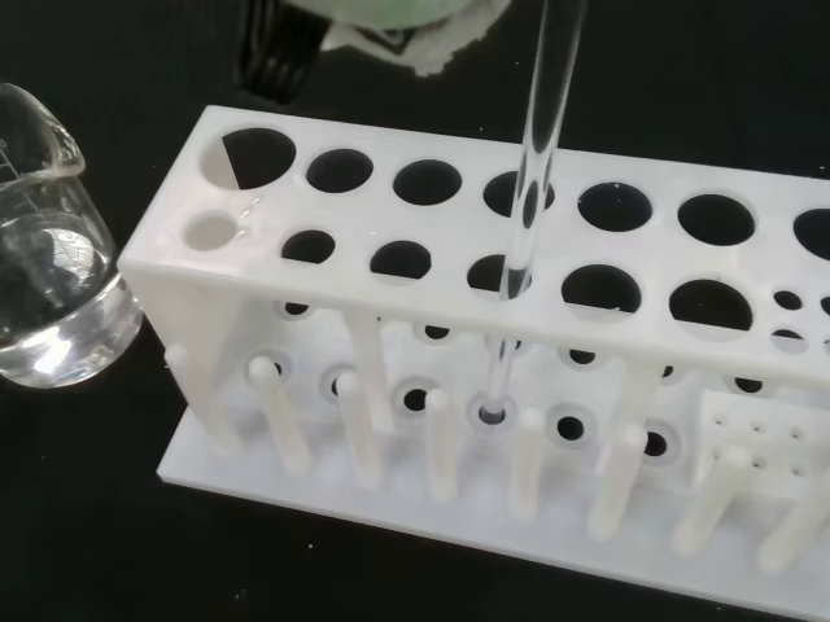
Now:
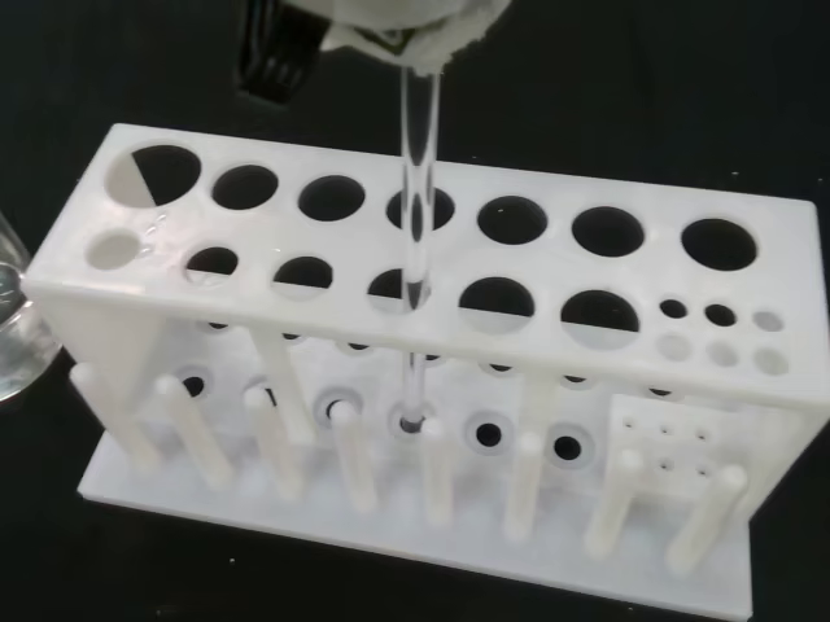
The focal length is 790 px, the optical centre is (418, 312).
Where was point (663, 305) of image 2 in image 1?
[776, 296]
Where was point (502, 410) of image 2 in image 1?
[585, 403]
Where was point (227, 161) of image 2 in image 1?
[322, 144]
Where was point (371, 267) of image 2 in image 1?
[470, 253]
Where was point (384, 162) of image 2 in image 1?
[482, 147]
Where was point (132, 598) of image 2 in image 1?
[214, 580]
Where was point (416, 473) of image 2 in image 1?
[498, 465]
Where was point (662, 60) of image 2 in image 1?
[740, 53]
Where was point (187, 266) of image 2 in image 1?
[283, 248]
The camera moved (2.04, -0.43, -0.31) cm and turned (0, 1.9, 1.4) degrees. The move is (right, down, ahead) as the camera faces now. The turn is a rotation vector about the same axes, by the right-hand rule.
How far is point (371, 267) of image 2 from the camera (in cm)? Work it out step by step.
Same point in image 1: (470, 253)
Lens distortion: small
With the camera's turn undone = (470, 253) rotated by (0, -1.9, -1.4) degrees = (442, 252)
Parallax in x = 442 − 371 = 71 px
Pixels from centre = 442 − 418 = 24 px
Depth = (focal length × move right − pixels from centre × move ahead) ÷ parallax = (790 × 2.04 − 24 × (-0.31)) ÷ 71 = (1611.6 − (-7.44)) ÷ 71 = 1619.04 ÷ 71 = 22.8 cm
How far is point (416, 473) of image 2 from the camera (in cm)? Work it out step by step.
Same point in image 1: (498, 465)
Lens distortion: small
With the camera's turn undone = (498, 465) rotated by (0, -1.9, -1.4) degrees = (475, 463)
Parallax in x = 475 − 416 = 59 px
Pixels from centre = 475 − 418 = 57 px
Depth = (focal length × move right − pixels from centre × move ahead) ÷ parallax = (790 × 2.04 − 57 × (-0.31)) ÷ 59 = (1611.6 − (-17.67)) ÷ 59 = 1629.27 ÷ 59 = 27.6 cm
